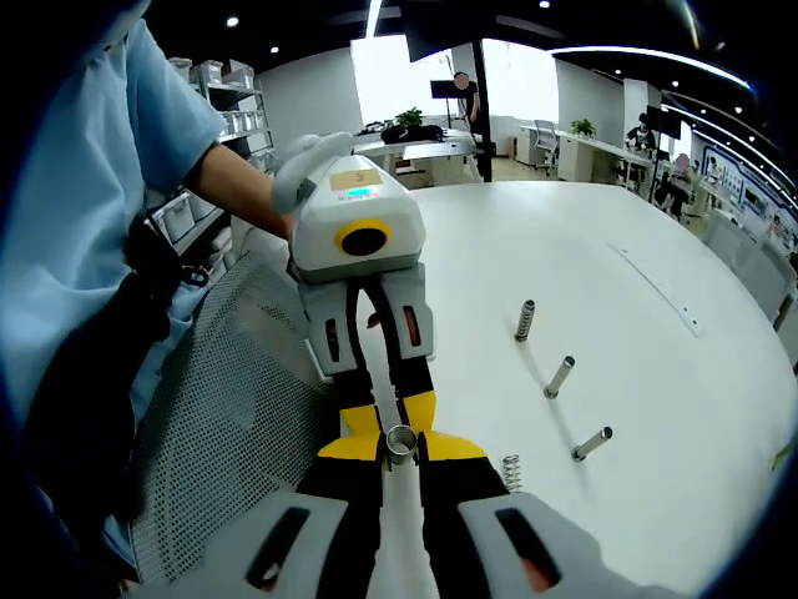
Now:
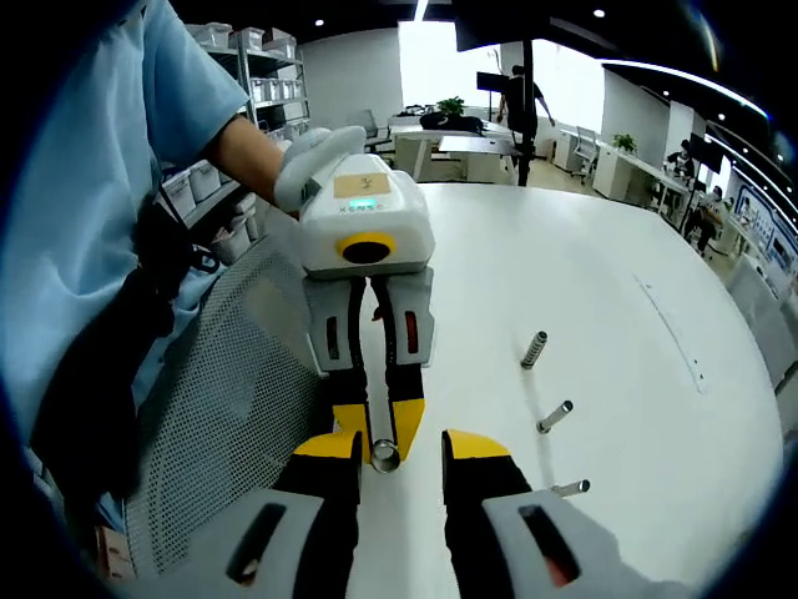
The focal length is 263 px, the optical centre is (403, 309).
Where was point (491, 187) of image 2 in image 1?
[460, 186]
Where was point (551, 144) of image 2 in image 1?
[512, 141]
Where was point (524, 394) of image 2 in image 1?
[524, 365]
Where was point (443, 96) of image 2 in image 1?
[400, 110]
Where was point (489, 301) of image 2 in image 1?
[474, 287]
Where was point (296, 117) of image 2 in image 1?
[260, 148]
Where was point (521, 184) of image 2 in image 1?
[487, 180]
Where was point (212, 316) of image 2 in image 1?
[206, 328]
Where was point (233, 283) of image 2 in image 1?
[224, 296]
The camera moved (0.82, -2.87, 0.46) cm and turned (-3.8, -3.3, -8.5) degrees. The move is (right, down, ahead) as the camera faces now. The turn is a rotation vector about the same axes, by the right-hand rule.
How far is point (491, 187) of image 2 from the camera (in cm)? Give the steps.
Match in image 1: (460, 186)
Lens distortion: too large to triangulate
Estimated depth: about 69.9 cm
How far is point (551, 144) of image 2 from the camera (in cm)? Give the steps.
Match in image 1: (512, 141)
Lens distortion: too large to triangulate
Estimated depth: about 339.0 cm
